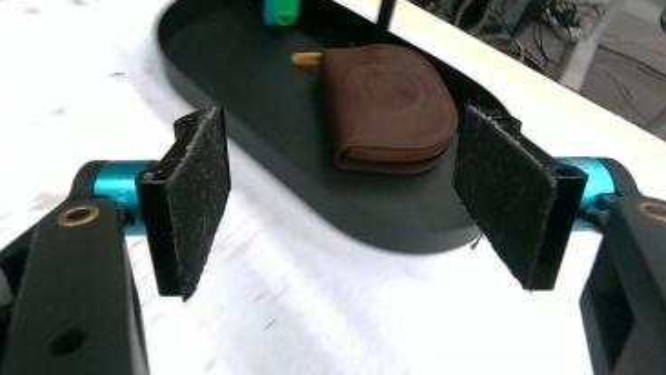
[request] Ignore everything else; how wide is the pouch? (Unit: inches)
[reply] ~3.4 inches.
